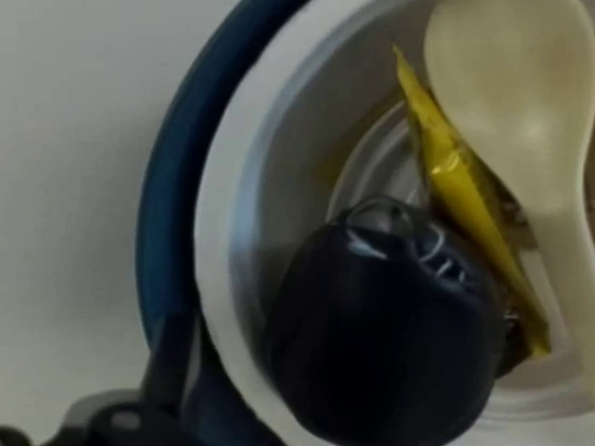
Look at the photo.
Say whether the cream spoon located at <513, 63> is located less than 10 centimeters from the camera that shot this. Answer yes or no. No.
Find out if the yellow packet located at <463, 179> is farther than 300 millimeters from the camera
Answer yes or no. No.
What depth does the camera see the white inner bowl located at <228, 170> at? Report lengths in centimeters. 17 centimeters.
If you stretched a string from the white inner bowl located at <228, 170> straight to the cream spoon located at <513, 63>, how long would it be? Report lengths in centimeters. 7 centimeters.
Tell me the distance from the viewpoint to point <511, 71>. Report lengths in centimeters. 18 centimeters.
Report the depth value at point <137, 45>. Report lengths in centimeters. 22 centimeters.
